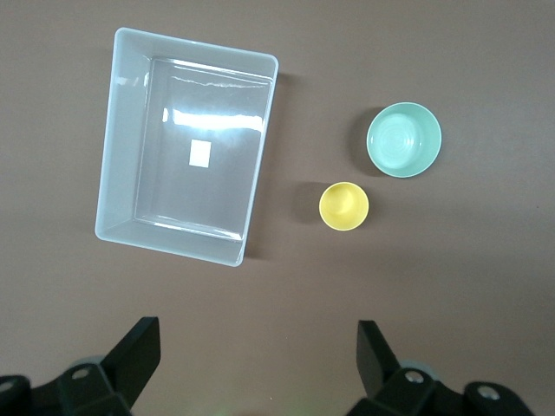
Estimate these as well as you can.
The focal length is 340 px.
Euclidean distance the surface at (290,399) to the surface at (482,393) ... 66.4 cm.
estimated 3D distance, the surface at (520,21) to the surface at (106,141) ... 69.2 cm.
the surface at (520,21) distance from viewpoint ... 54.7 cm.
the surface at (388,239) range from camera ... 61.3 cm.
